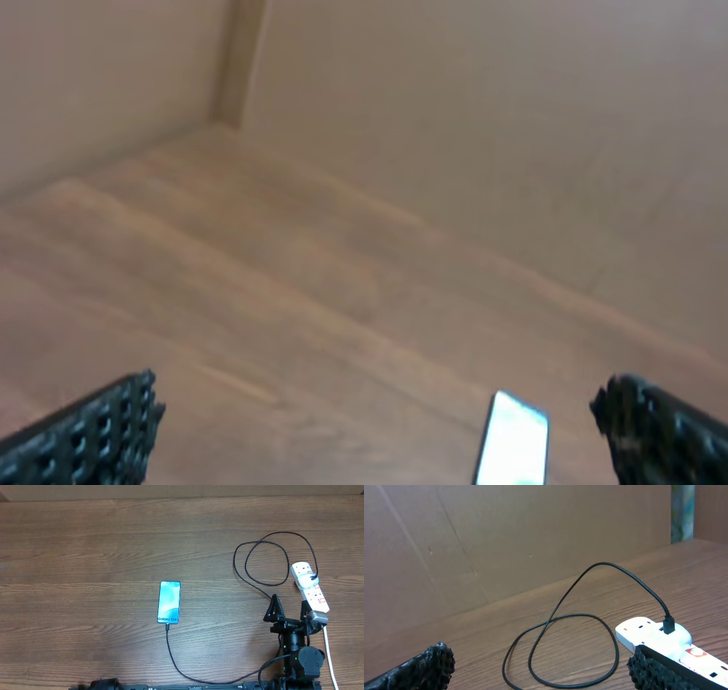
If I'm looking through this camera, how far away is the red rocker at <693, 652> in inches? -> It's 9.6 inches away.
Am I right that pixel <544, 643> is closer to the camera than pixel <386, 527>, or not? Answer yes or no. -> yes
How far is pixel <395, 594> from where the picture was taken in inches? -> Approximately 23.8 inches.
